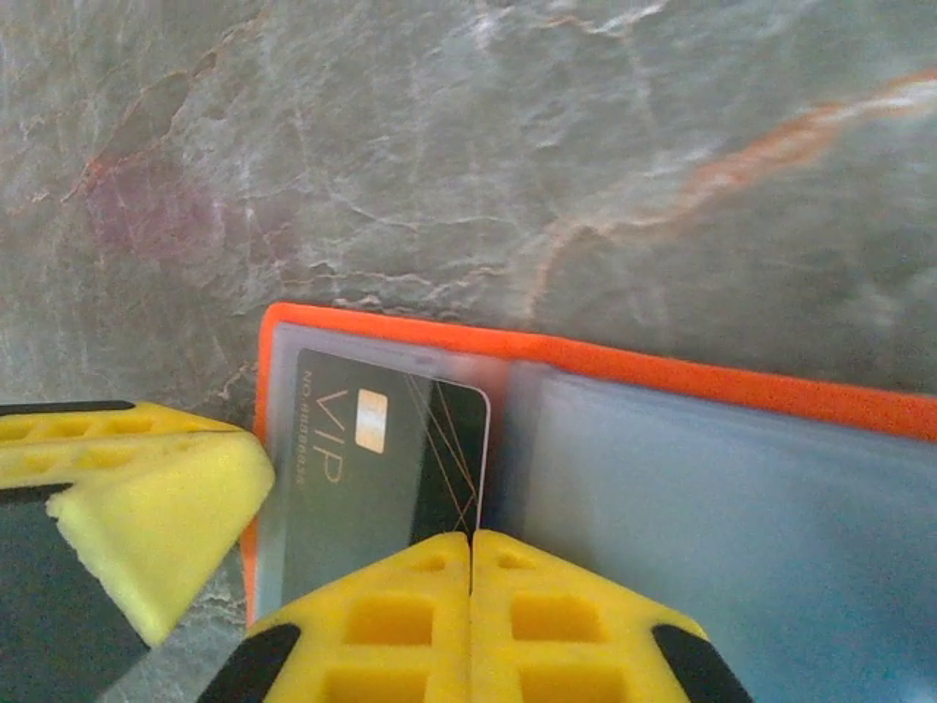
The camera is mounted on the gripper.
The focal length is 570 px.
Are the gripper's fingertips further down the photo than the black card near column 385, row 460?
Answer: Yes.
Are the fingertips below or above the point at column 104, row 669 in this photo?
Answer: In the photo, the fingertips are above the point at column 104, row 669.
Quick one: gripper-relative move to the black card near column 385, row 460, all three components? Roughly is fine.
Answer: 2 centimeters left, 1 centimeter up, 2 centimeters forward.
